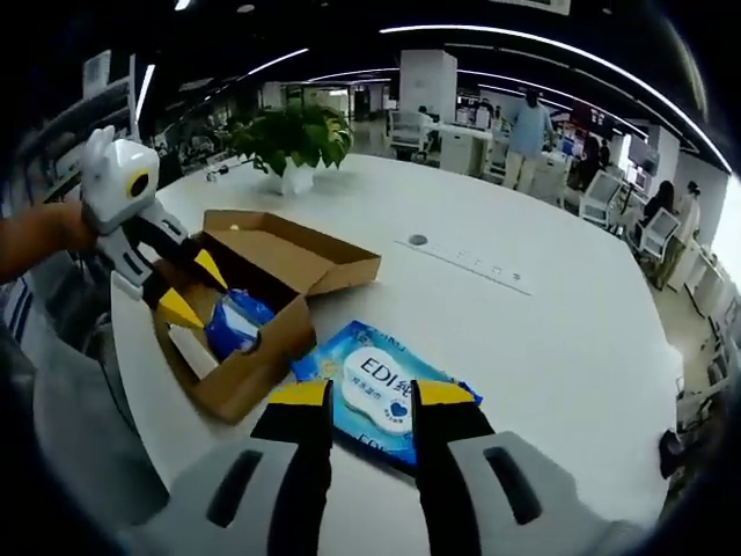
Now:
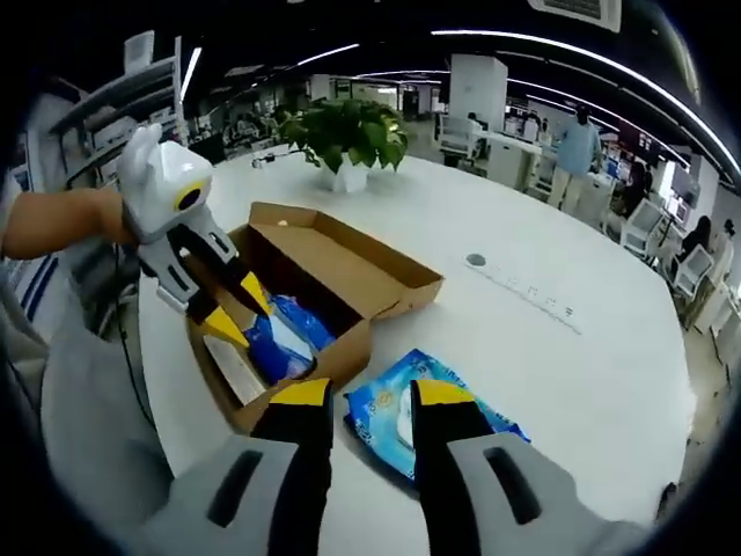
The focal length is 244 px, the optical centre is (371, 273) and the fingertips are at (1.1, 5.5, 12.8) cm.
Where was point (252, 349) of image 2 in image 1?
[210, 335]
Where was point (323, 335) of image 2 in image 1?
[271, 318]
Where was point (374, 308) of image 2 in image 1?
[308, 284]
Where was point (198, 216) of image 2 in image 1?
[150, 205]
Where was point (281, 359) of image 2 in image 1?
[235, 341]
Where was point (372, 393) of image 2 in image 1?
[316, 362]
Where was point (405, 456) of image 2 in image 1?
[355, 421]
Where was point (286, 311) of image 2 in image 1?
[239, 301]
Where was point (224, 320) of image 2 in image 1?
[178, 302]
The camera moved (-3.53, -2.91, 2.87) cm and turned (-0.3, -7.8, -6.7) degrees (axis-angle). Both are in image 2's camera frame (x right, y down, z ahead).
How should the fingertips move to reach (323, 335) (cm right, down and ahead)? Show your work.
Match in image 1: (271, 318)
Lens distortion: small
Corrected for the turn = (271, 318) rotated by (0.3, 7.8, 6.7) degrees = (304, 305)
Disparity in y = 305 - 335 = -30 px
Pixels from centre = 305 - 273 = 32 px
Depth = (focal length * move down - pixels from centre * move ahead) / disparity = (244 * (-2.91) - 32 * 2.87) / (-30) = (-710.04 - 91.84) / (-30) = -801.88 / (-30) = 26.7 cm
Right of the camera ~ -5.5 cm
Down from the camera ~ 7.0 cm
Offset = (right, down, depth) - fingertips = (-5.5, 7.0, 26.7) - (1.1, 5.5, 12.8) = (-6.6, 1.5, 13.9) cm
Between the fingers? no
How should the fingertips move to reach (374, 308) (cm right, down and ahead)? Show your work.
Match in image 1: (308, 284)
Lens distortion: small
Corrected for the turn = (308, 284) rotated by (0.3, 7.8, 6.7) degrees = (342, 277)
Disparity in x = 342 - 374 = -32 px
Pixels from centre = 342 - 371 = -29 px
Depth = (focal length * move right - pixels from centre * move ahead) / disparity = (244 * (-3.53) - (-29) * 2.87) / (-32) = (-861.32 - (-83.23)) / (-32) = -778.09 / (-32) = 24.3 cm
Right of the camera = (x - centre x) * depth / focal length = (374 - 371) * 24.3 / 244 = 0.3 cm
Down from the camera = (y - centre y) * depth / focal length = (308 - 273) * 24.3 / 244 = 3.5 cm
Offset = (right, down, depth) - fingertips = (0.3, 3.5, 24.3) - (1.1, 5.5, 12.8) = (-0.8, -2.0, 11.5) cm
Between the fingers? no
